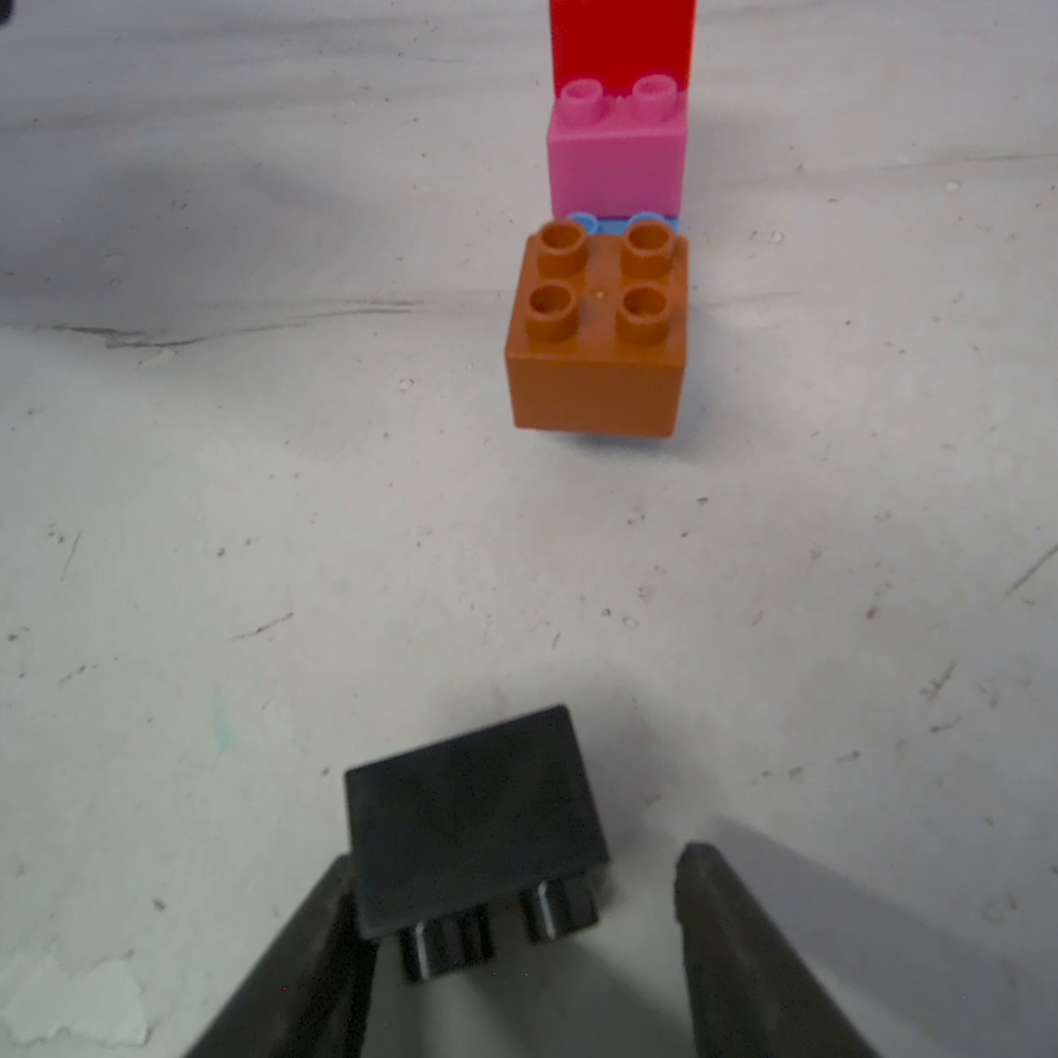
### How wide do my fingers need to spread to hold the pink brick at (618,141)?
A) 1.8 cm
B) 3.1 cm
B) 3.1 cm

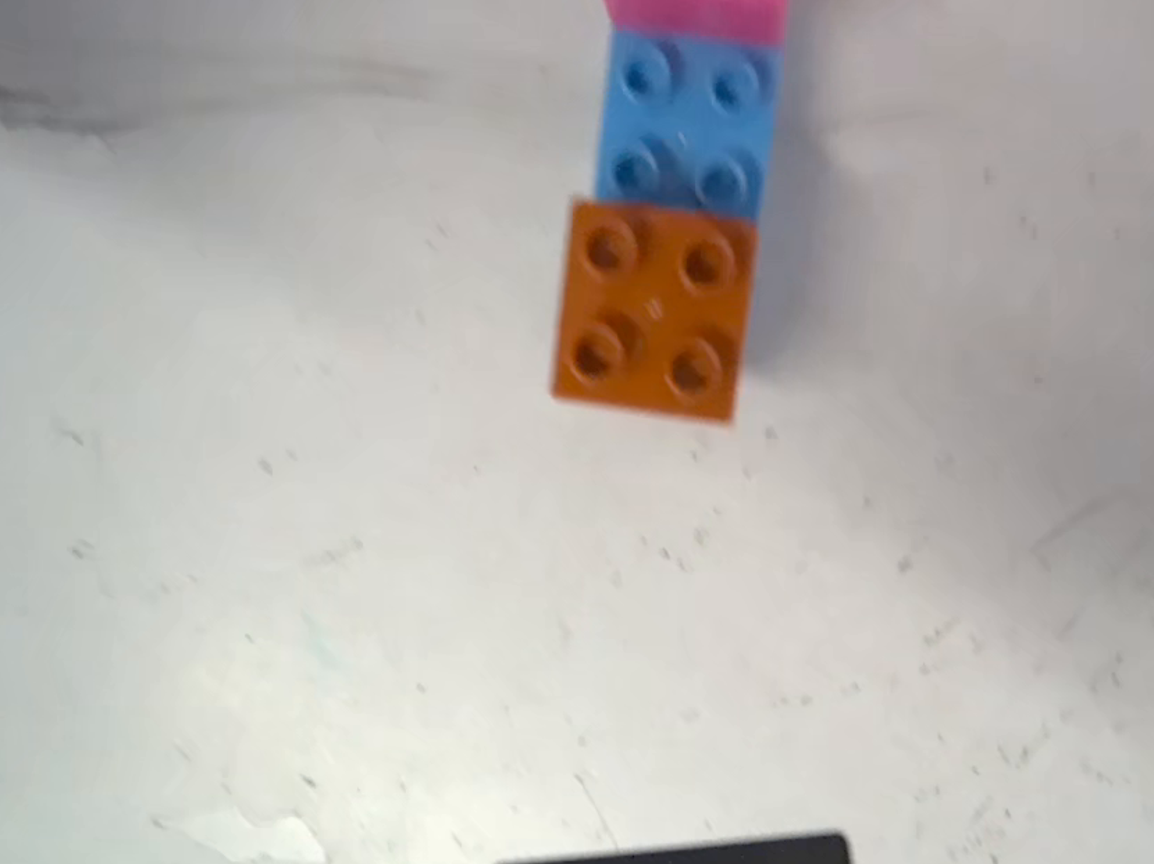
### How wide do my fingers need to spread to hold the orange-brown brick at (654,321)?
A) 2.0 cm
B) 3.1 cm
B) 3.1 cm

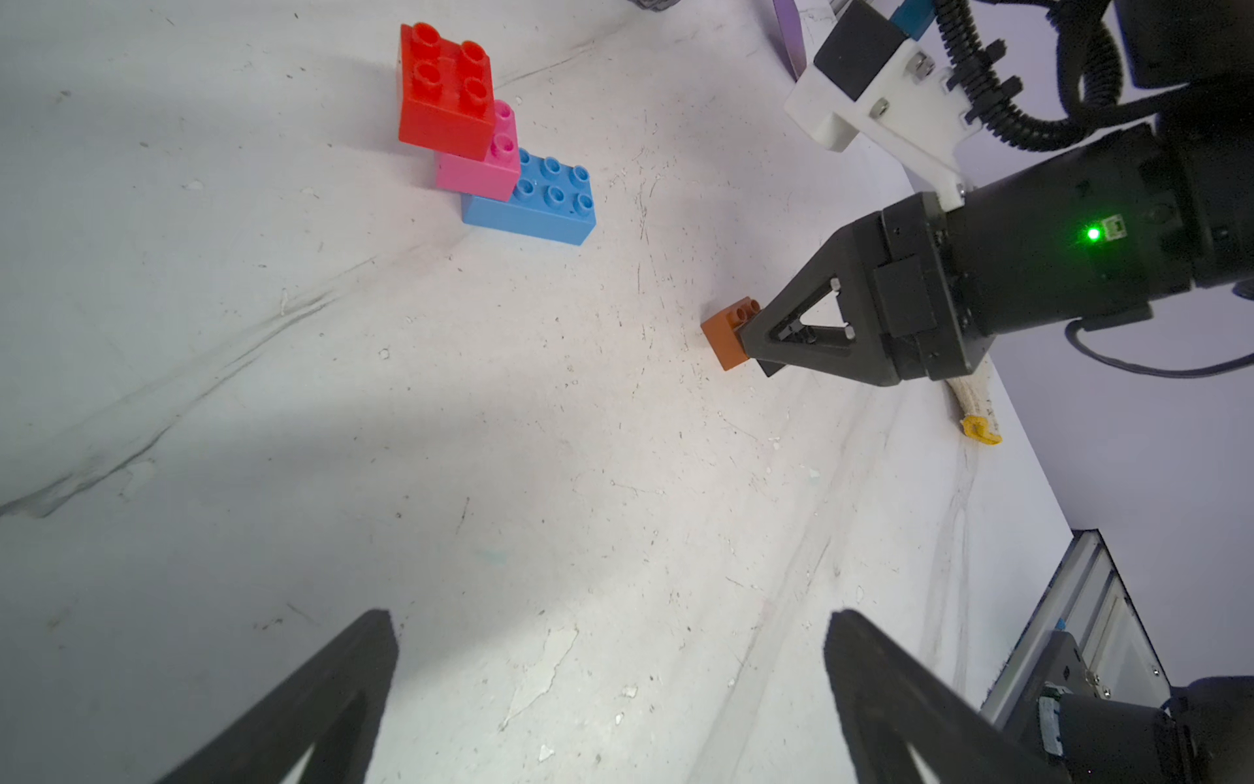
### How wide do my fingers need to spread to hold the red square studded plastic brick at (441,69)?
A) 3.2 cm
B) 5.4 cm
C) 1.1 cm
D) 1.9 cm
A) 3.2 cm

